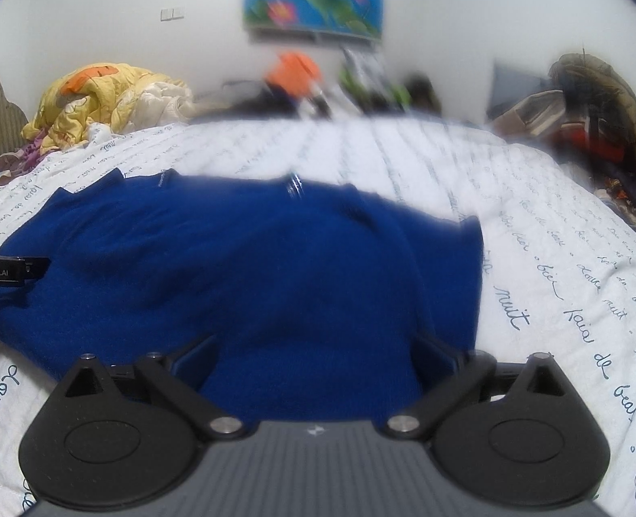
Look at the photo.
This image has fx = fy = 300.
What depth would a depth sensor at the camera report for the sweater at [239, 257] in cm? A rough figure will do. Leave out the unit. 17
In terms of depth, which comes first from the camera: the spot at pixel [271, 119] or the spot at pixel [529, 265]? spot at pixel [529, 265]
Depth of the spot at pixel [174, 248] from the viewer in cm? A rough figure will do. Leave out the unit. 18
